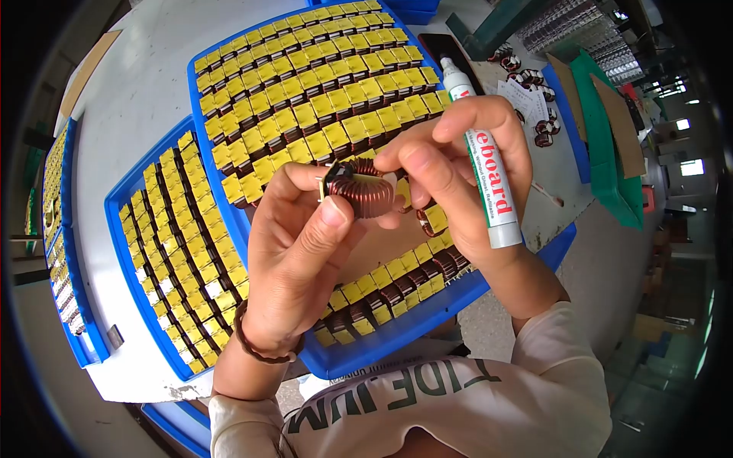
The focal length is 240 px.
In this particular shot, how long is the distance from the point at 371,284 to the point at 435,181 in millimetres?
177

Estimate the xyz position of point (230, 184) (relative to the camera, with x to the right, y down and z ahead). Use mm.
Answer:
(-134, -42, 190)

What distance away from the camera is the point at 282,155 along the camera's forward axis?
199mm

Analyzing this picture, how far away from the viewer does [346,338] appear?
0.246 m

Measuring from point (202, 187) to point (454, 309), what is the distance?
319mm

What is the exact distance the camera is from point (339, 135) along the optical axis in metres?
0.208

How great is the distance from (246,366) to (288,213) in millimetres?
154

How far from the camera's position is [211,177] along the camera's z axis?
0.192 metres

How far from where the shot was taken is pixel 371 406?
17.7 cm

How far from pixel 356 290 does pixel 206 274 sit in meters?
0.182

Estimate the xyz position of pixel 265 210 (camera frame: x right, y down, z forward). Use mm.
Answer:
(-64, -11, 131)

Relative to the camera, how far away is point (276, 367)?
7.03 inches

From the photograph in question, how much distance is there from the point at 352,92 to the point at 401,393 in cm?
30.7

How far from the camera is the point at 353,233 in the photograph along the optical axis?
0.540 ft

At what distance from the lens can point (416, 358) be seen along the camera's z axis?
336 mm

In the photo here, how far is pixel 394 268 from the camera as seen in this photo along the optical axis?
265mm

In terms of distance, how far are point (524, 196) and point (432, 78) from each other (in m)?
0.193

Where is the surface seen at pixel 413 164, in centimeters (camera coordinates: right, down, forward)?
(1.9, -3.0, 10.6)
